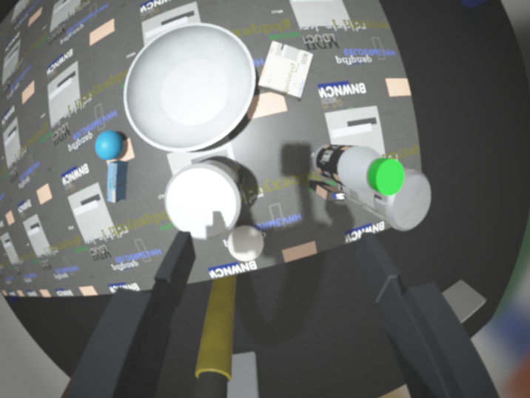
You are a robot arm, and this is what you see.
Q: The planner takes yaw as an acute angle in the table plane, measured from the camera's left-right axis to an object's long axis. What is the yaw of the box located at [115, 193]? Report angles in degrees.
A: around 77°
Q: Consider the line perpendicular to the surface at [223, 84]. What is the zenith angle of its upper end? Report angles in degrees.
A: around 0°
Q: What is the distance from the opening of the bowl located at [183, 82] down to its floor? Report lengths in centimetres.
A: around 5 centimeters
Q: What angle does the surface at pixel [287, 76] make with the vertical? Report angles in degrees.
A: around 90°
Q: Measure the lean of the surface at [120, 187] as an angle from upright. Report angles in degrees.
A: around 0°
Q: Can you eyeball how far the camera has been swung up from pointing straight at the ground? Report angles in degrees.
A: around 15°
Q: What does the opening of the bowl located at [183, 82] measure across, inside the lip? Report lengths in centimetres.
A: around 16 centimeters
